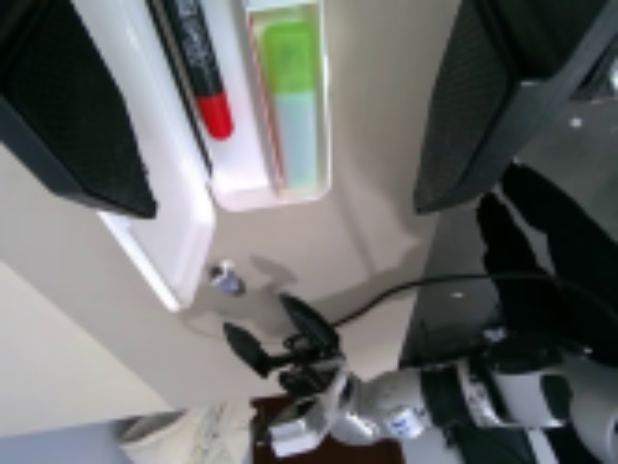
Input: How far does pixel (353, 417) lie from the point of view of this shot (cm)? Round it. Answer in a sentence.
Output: Along the camera's viewing axis, pixel (353, 417) is 38 centimeters out.
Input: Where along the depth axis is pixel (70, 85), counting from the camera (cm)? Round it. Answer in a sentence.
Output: In this image, the depth of pixel (70, 85) is roughly 7 centimeters.
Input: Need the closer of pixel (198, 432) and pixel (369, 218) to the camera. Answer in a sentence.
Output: Of pixel (198, 432) and pixel (369, 218), the lower depth value goes to pixel (369, 218).
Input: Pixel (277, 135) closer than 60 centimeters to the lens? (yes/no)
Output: yes
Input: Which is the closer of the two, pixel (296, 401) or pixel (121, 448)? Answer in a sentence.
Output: From the camera's viewpoint, the closer of pixel (296, 401) and pixel (121, 448) is pixel (296, 401).
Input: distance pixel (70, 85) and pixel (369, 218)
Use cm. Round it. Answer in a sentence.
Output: The straight-line distance between pixel (70, 85) and pixel (369, 218) is 31 centimeters.
